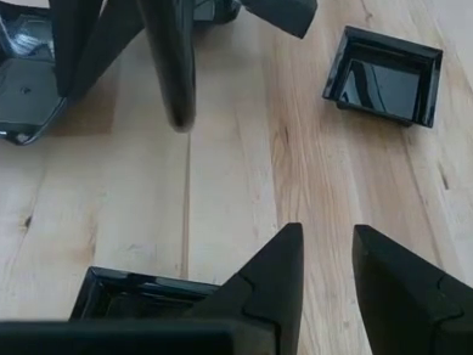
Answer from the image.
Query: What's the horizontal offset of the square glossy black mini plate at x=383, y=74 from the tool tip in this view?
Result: 46 mm right
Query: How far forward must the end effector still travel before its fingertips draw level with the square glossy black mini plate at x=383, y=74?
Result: approximately 154 mm
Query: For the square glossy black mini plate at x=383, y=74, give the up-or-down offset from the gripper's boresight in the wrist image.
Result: 26 mm up
